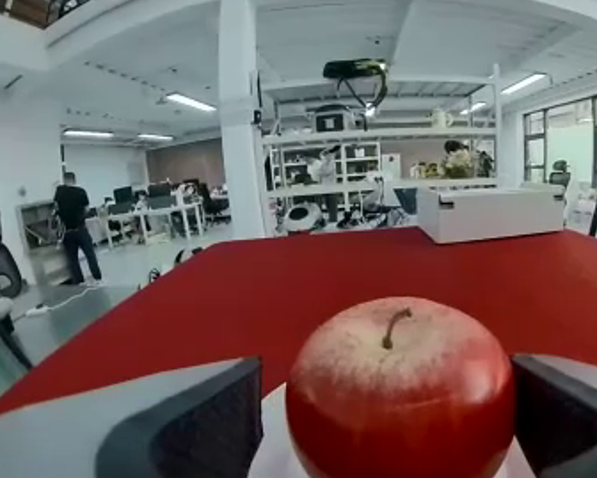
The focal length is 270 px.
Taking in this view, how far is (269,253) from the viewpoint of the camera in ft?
1.567

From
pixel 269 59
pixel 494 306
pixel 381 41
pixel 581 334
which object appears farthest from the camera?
pixel 269 59

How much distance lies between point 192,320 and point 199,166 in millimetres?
6938

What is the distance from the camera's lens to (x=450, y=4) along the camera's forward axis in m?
1.888

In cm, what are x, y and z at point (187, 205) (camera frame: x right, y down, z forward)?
(-238.7, -69.4, 591.6)

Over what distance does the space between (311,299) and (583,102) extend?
22.162 feet

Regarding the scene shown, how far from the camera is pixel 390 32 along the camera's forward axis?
2698 mm

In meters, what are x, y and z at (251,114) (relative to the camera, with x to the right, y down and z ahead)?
(-0.392, -0.926, 2.000)

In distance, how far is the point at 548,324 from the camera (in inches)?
5.81

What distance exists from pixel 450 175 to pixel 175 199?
556.4 centimetres

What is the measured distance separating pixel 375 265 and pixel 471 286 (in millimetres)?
136

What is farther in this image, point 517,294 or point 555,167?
point 555,167

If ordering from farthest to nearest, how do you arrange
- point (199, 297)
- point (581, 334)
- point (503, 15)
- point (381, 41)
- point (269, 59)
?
point (269, 59) > point (381, 41) > point (503, 15) > point (199, 297) > point (581, 334)

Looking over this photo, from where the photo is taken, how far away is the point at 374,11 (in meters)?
2.277

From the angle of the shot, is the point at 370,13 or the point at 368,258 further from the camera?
the point at 370,13

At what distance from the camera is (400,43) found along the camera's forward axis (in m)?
2.676

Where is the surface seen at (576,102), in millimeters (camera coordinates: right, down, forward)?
(5441, -2947, 3127)

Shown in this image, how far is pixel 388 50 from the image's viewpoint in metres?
3.181

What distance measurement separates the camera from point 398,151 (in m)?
4.967

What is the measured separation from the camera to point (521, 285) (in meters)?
0.212

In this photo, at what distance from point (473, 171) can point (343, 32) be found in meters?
2.428

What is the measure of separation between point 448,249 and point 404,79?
1953mm

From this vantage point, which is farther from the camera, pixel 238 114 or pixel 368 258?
pixel 238 114
